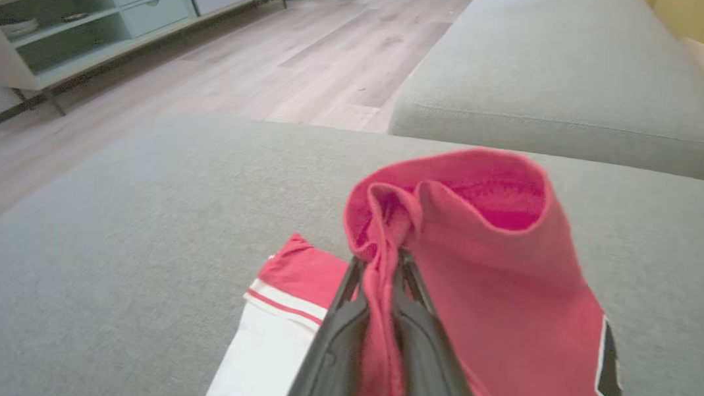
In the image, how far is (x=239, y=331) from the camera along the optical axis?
9.08 inches

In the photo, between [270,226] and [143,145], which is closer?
[270,226]

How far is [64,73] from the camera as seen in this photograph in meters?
1.627

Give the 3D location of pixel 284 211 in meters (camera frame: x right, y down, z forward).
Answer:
(-0.066, 0.013, 0.324)

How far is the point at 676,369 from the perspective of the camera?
0.543 feet

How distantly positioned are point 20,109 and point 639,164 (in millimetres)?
2553

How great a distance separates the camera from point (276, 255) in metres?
0.254

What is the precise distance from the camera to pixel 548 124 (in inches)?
19.46

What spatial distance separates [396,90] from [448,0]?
170.0 centimetres

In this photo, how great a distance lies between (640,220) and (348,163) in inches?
11.36

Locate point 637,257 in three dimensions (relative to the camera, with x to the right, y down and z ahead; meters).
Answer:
(0.223, 0.045, 0.229)

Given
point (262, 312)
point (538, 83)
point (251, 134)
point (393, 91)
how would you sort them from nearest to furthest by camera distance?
point (262, 312) < point (251, 134) < point (538, 83) < point (393, 91)

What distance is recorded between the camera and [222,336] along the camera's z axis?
0.232 m

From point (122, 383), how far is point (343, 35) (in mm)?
2240

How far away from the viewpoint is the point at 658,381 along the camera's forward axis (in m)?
0.162

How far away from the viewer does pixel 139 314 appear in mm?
260

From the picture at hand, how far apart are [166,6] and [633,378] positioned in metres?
2.525

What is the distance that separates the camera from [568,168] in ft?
1.103

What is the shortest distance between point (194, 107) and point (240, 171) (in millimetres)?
1344

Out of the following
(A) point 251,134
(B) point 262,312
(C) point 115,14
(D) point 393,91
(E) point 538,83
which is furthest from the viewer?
(C) point 115,14

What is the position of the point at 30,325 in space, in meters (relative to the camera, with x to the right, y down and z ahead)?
(-0.272, 0.107, 0.272)

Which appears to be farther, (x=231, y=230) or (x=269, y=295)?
(x=231, y=230)
